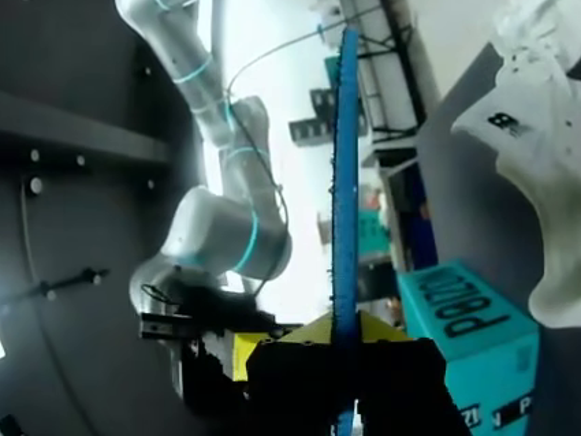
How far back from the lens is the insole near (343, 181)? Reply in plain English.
The depth of the insole near (343, 181) is 0.1 m.
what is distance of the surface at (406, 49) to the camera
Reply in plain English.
The distance from the camera to the surface at (406, 49) is 2.7 m.
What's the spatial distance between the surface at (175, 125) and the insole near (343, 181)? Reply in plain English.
The 3D distance between the surface at (175, 125) and the insole near (343, 181) comes to 3.7 m.
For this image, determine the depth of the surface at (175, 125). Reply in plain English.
The camera sees the surface at (175, 125) at a depth of 3.3 m.
